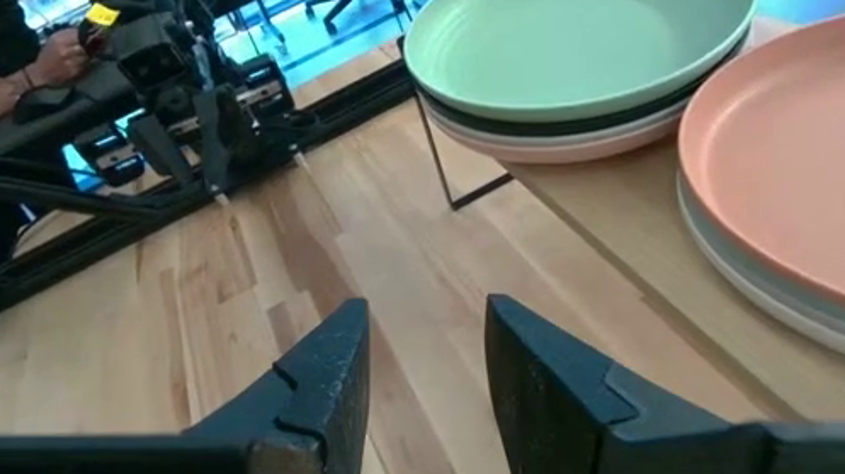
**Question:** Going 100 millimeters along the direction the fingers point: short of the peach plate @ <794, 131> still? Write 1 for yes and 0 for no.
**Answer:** 1

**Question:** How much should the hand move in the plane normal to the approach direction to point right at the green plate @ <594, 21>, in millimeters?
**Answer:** 132 millimeters right, 55 millimeters up

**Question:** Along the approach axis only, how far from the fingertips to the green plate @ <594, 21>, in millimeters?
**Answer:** Approximately 288 millimeters

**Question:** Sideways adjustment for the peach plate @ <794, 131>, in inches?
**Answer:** 7.2 inches right

